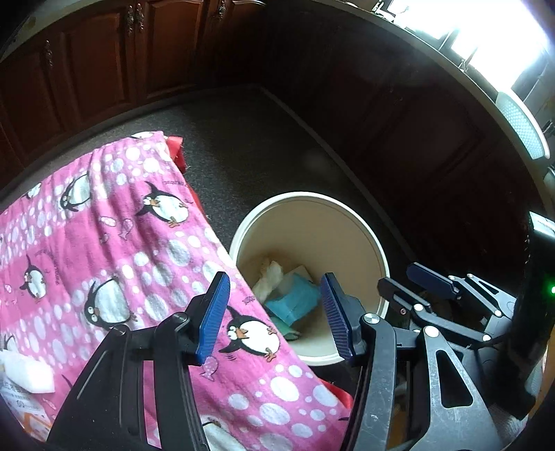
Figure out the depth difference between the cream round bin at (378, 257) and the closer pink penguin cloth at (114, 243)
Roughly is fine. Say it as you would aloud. seven inches
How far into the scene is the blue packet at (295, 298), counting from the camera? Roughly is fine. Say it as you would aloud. eighteen inches
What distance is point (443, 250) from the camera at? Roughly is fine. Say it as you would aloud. twenty-nine inches
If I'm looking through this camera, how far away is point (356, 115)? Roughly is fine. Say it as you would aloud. thirty-three inches
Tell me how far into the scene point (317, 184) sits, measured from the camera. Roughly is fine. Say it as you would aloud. thirty-nine inches
